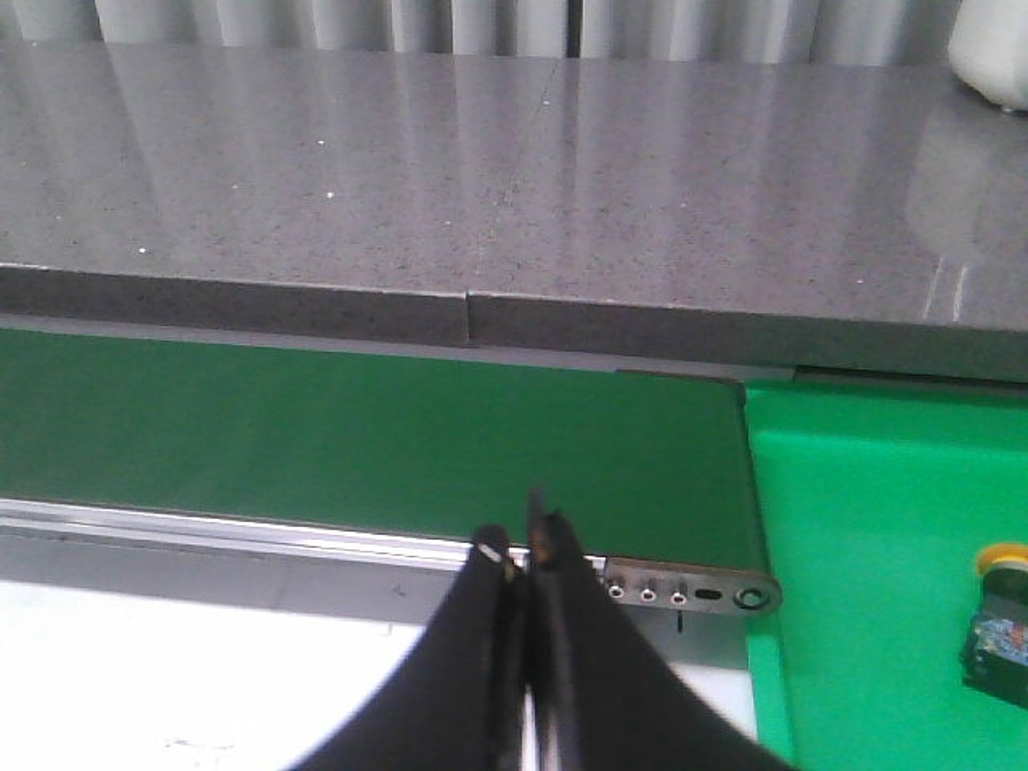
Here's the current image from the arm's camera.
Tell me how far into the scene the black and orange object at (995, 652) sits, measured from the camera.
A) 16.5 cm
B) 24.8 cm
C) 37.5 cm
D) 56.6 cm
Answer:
C
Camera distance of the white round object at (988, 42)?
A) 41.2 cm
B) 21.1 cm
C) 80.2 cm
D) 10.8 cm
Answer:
C
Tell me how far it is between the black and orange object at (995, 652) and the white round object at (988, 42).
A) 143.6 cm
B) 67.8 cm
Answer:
B
